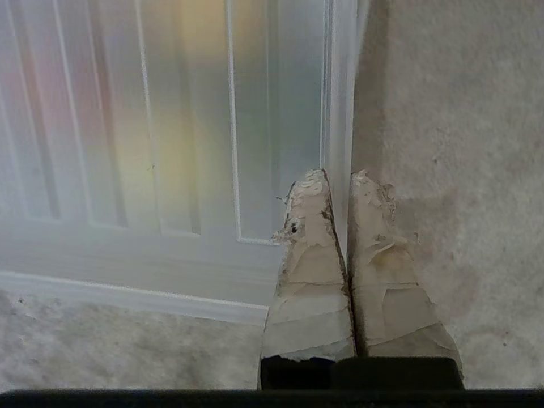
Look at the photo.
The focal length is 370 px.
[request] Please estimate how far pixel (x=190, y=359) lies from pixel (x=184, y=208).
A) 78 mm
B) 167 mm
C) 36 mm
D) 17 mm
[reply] B) 167 mm
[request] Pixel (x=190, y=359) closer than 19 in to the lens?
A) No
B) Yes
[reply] B) Yes
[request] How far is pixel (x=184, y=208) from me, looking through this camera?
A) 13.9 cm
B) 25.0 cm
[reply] B) 25.0 cm
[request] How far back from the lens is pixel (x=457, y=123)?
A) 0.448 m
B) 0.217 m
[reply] B) 0.217 m
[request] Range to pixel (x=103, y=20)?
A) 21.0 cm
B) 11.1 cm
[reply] A) 21.0 cm
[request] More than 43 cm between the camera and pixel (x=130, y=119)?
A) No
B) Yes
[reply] A) No
